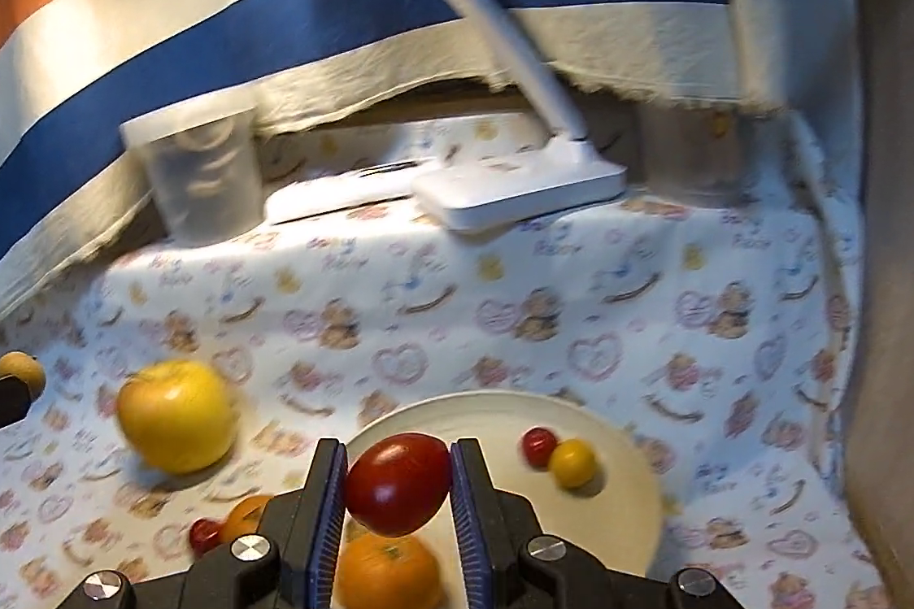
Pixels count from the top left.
Photographed from the same distance, which would take up fewer pixels in the image, the red cherry tomato at <399, 481> or the large yellow fruit at <174, 408>?
=> the red cherry tomato
If the robot was trying to centre the large yellow fruit at <174, 408>, did its aim overshoot to the left?
=> no
Would it be correct to say the red cherry tomato at <399, 481> sits farther from the lens than the large yellow fruit at <174, 408>?
=> no
In image coordinates where x increases rightward, what sign, positive or negative, does the horizontal displacement from the red cherry tomato at <399, 481> to the large yellow fruit at <174, 408> have?
=> negative
If a camera's view just spans the large yellow fruit at <174, 408>, would the red cherry tomato at <399, 481> at that same distance fit inside it too?
=> yes
To slide the cream plate at <611, 519> away from the centre of the photo, which side of it should I push, left or right?
=> left
